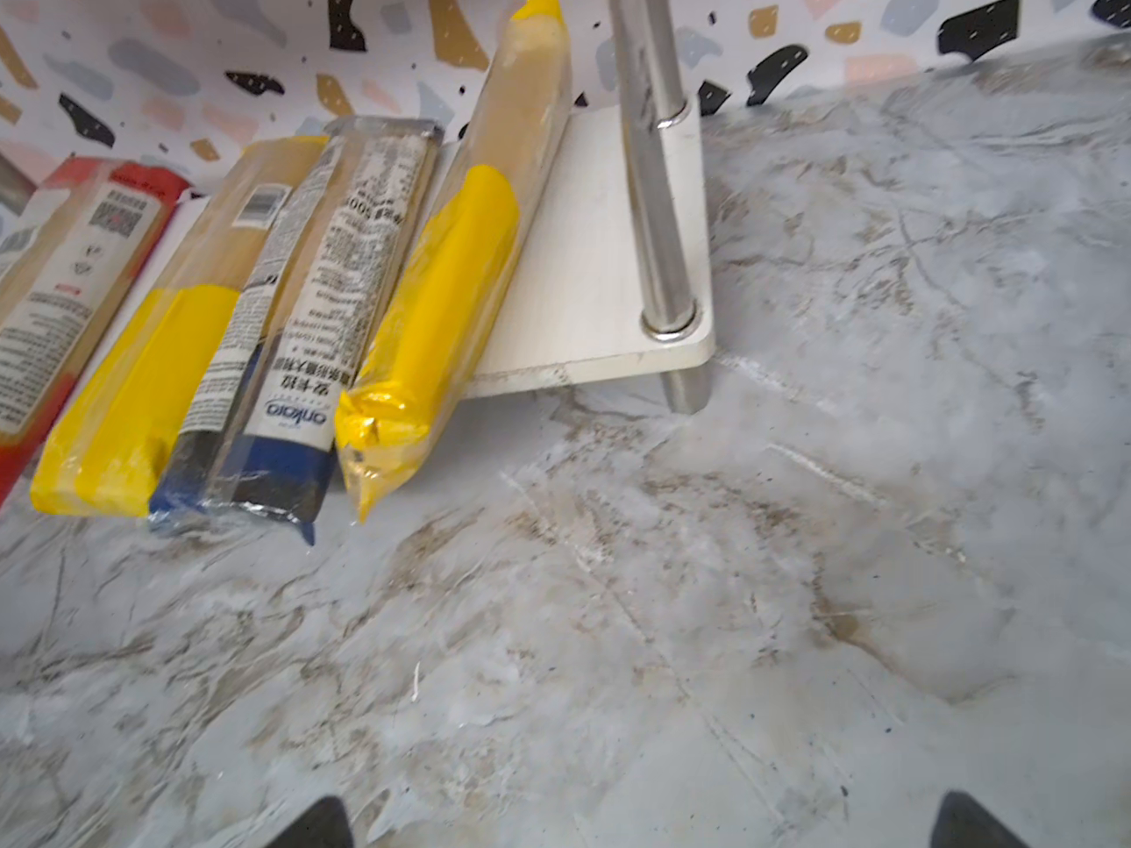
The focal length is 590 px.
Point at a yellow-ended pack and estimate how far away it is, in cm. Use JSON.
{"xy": [116, 430], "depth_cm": 30.0}
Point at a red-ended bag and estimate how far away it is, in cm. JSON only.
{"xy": [98, 221], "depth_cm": 40.1}
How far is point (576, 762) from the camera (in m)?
0.270
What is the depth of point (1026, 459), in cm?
29.0
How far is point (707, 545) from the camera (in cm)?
30.5
